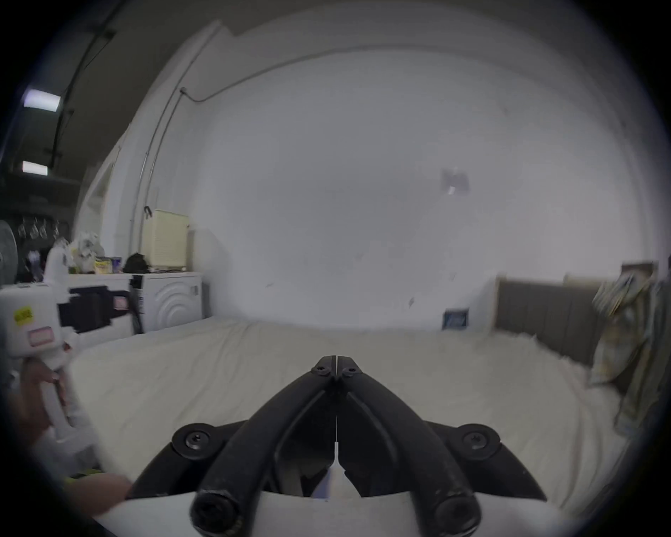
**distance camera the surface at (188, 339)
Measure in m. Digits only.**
0.81

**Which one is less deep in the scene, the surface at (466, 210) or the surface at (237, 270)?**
surface at (466, 210)

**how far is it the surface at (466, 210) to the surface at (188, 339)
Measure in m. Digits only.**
1.83

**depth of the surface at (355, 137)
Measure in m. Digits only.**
1.28

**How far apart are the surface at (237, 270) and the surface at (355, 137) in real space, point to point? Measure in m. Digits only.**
1.36

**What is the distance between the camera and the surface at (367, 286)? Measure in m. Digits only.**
1.26

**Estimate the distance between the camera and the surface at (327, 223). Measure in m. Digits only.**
1.31

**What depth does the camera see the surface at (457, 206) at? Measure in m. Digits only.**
1.14

